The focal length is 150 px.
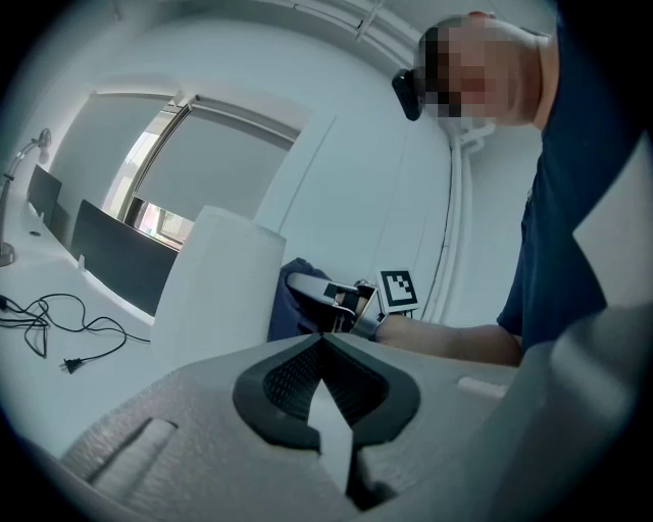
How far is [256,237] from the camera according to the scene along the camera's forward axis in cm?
14.3

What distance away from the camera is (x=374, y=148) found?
700mm

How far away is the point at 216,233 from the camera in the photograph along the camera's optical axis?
0.422 feet

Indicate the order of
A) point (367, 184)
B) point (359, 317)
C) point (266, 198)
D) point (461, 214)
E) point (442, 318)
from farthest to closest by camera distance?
point (461, 214)
point (442, 318)
point (367, 184)
point (266, 198)
point (359, 317)

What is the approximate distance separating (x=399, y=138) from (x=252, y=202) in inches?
37.64

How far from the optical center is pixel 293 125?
66.7 centimetres

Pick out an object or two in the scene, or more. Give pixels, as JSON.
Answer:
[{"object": "cloth", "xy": [291, 301]}, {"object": "shade", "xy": [216, 286]}]

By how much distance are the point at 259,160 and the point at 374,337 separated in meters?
0.891

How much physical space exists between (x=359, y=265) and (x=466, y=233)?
963 mm

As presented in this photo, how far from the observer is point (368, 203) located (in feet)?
2.247

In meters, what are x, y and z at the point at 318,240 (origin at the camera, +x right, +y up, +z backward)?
(-0.028, 0.074, -0.605)

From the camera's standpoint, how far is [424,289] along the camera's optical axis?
2.701 ft

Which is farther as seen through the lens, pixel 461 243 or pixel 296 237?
pixel 461 243

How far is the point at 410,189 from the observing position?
785 millimetres

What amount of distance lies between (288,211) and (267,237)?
17.62 inches

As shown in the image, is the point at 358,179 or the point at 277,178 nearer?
the point at 277,178

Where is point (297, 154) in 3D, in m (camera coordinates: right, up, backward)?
(-0.116, 0.429, -0.556)

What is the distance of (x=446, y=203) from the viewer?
3.030ft
